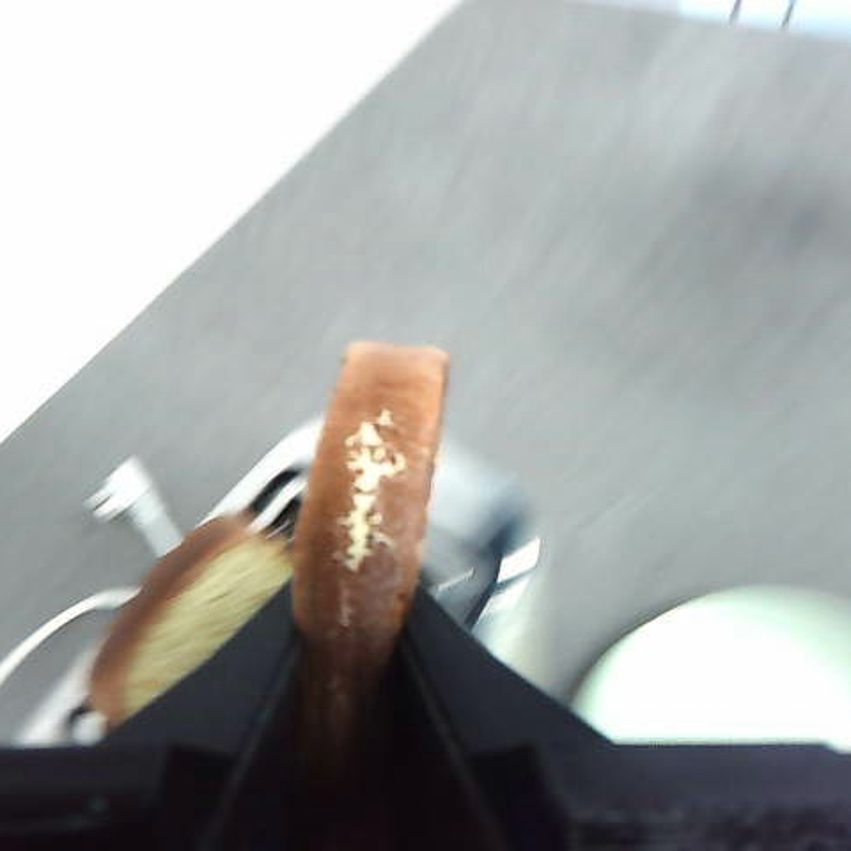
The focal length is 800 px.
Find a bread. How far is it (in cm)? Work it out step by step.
Location: (204, 589)
Edge pixels: (90, 702), (257, 535)
Span in the image = √((257 − 90)² + (702 − 535)²) = 236 px
True span ≈ 9.9 cm
Distance = focal length × true span / span in the image = 800 × 9.9 / 236 = 33.6 cm
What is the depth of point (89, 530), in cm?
65.6
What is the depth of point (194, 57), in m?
0.723
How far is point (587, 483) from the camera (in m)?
0.586
